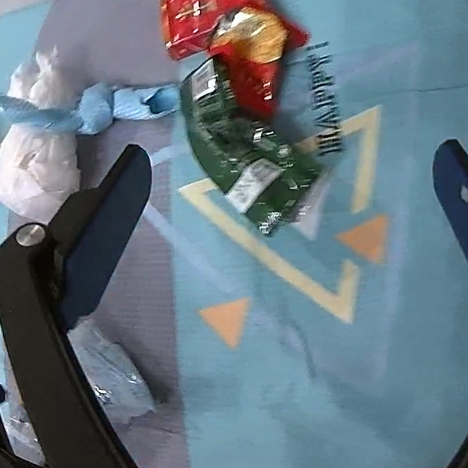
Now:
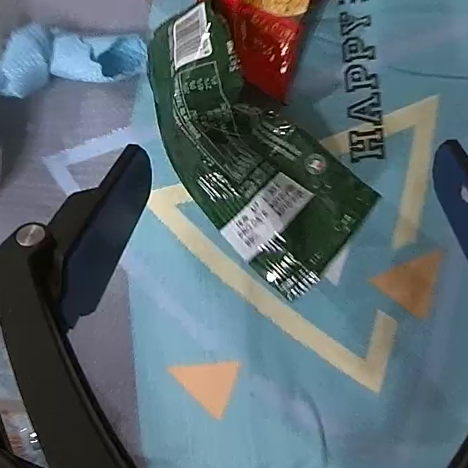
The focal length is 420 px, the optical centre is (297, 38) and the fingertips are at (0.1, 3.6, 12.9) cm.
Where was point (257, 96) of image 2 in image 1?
[248, 114]
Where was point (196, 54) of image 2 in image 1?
[206, 90]
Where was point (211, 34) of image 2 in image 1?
[216, 78]
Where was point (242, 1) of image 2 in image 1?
[238, 56]
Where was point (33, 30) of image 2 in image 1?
[99, 88]
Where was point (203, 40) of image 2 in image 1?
[211, 82]
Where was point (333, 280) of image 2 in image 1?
[310, 237]
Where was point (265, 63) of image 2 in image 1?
[255, 94]
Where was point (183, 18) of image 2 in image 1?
[199, 70]
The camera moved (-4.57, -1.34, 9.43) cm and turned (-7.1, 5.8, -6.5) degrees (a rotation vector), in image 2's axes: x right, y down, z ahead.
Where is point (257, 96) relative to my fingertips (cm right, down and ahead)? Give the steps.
In image 1: (248, 114)
Lens distortion: small
Without the rotation = (248, 114) rotated by (7.1, -5.8, 6.5) degrees = (200, 54)
Parallax in x = 200 − 257 = -57 px
Pixels from centre = 200 − 297 = -97 px
Depth = (focal length × move right − pixels from centre × move ahead) ÷ parallax = (420 × (-4.57) − (-97) × 9.43) ÷ (-57) = (-1919.4 − (-914.71)) ÷ (-57) = -1004.69 ÷ (-57) = 17.6 cm
Right of the camera = (x − centre x) × depth ÷ focal length = (257 − 297) × 17.6 ÷ 420 = -1.7 cm
Down from the camera = (y − centre y) × depth ÷ focal length = (96 − 38) × 17.6 ÷ 420 = 2.4 cm
Offset = (right, down, depth) − fingertips = (-1.7, 2.4, 17.6) − (0.1, 3.6, 12.9) = (-1.8, -1.2, 4.7) cm
Is that point where the fingertips would close? no
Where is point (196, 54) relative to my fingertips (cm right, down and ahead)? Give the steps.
In image 1: (206, 90)
Lens distortion: small
Without the rotation = (206, 90) rotated by (7.1, -5.8, 6.5) degrees = (159, 25)
Parallax in x = 159 − 196 = -37 px
Pixels from centre = 159 − 297 = -138 px
Depth = (focal length × move right − pixels from centre × move ahead) ÷ parallax = (420 × (-4.57) − (-138) × 9.43) ÷ (-37) = (-1919.4 − (-1301.34)) ÷ (-37) = -618.06 ÷ (-37) = 16.7 cm
Right of the camera = (x − centre x) × depth ÷ focal length = (196 − 297) × 16.7 ÷ 420 = -4.0 cm
Down from the camera = (y − centre y) × depth ÷ focal length = (54 − 38) × 16.7 ÷ 420 = 0.6 cm
Offset = (right, down, depth) − fingertips = (-4.0, 0.6, 16.7) − (0.1, 3.6, 12.9) = (-4.1, -3.0, 3.8) cm
Is that point where the fingertips would close? no
